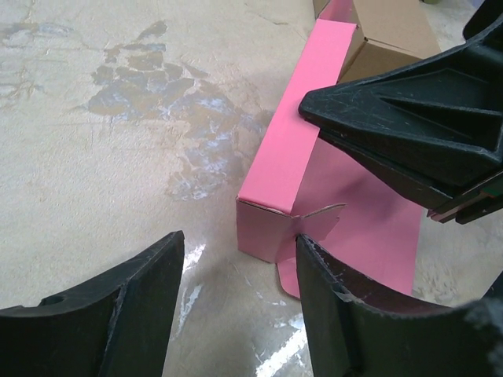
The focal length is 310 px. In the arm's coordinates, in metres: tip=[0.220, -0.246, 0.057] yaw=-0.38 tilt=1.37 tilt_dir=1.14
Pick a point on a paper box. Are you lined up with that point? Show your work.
Paper box: pixel (394, 37)
Where the gripper would land if lowered straight down: (239, 241)
Gap right in the image ~ 0.136 m
Gap up in the image ~ 0.205 m
Image right, in the arm's axes = (cos(yaw), sin(yaw)) = (cos(-0.38), sin(-0.38)) = (0.929, -0.371)
Image up, in the arm's axes = (-sin(yaw), cos(yaw)) = (0.371, 0.929)
Move = gap right * image right + gap up * image up = 0.136 * (0.929, -0.371) + 0.205 * (0.371, 0.929) = (0.202, 0.140) m
Target = tip + move = (0.220, -0.246) + (0.202, 0.140) = (0.422, -0.106) m
Distance to move = sqrt(0.202**2 + 0.140**2) = 0.246 m
Lined up (within 0.02 m)? 0.246 >= 0.02, so no
